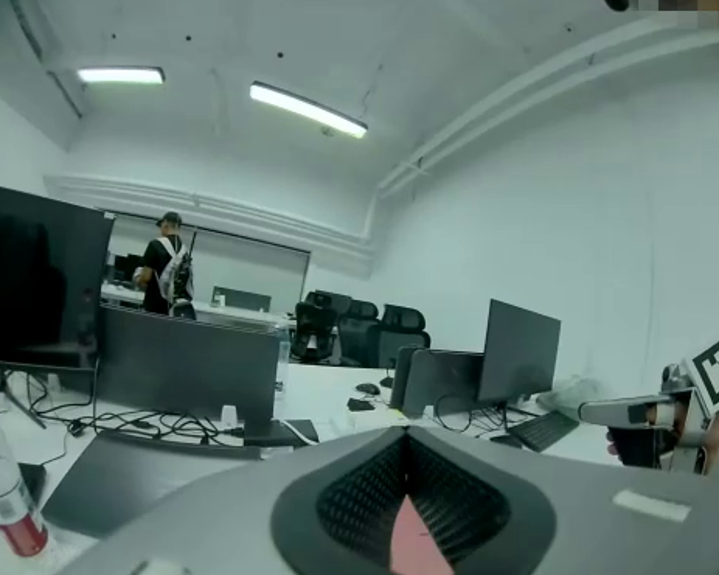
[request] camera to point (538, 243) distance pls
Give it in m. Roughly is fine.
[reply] about 1.32 meters
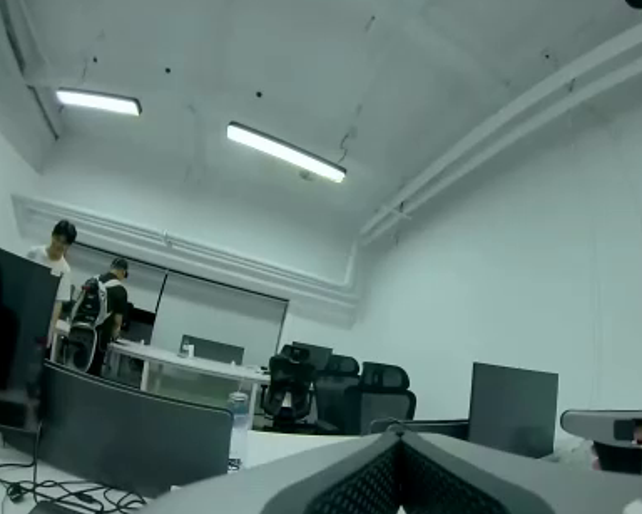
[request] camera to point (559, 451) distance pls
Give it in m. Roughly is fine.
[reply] about 0.51 meters
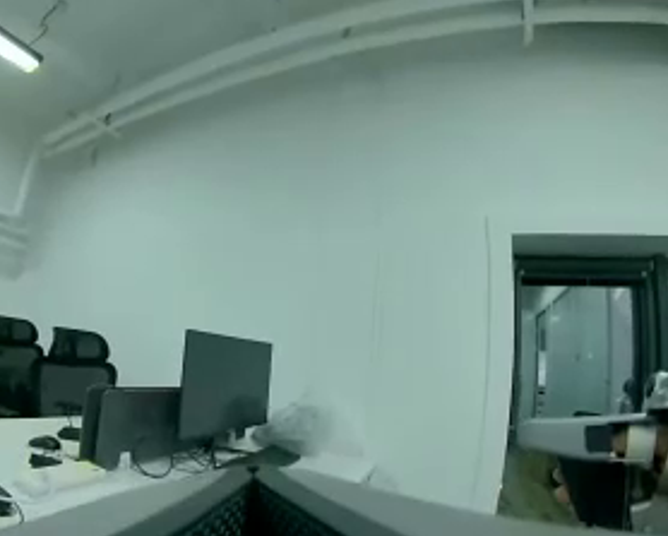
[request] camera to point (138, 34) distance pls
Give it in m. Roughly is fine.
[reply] about 2.24 meters
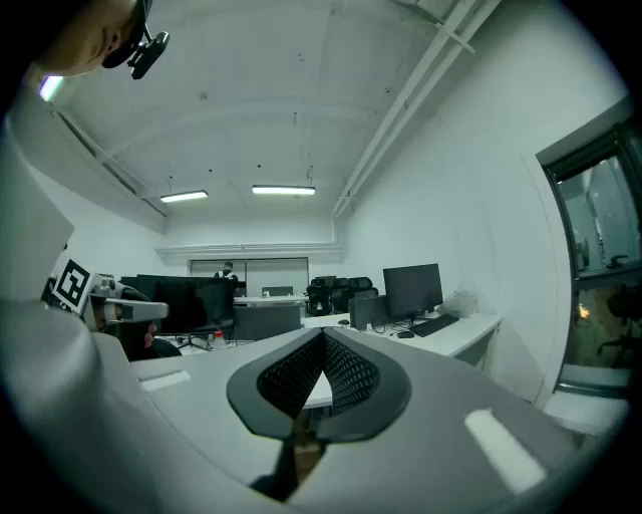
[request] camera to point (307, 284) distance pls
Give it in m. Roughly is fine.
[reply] about 4.15 meters
